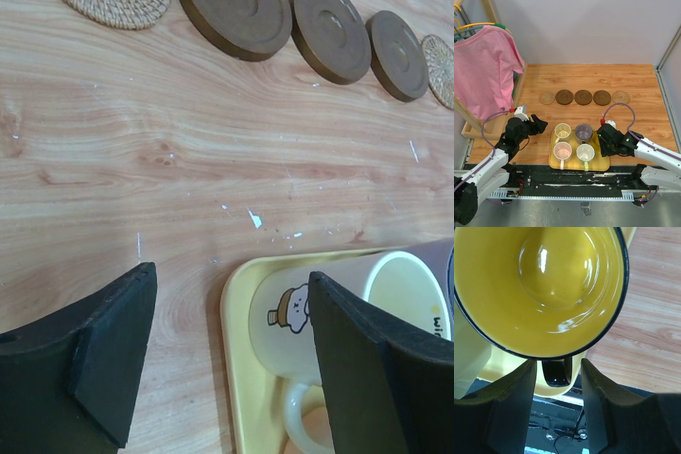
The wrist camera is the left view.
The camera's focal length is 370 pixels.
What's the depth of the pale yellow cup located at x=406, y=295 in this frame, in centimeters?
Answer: 23 centimetres
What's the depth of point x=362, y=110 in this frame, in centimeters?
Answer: 38 centimetres
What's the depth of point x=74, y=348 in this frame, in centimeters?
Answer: 7 centimetres
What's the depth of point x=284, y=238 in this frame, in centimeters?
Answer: 29 centimetres
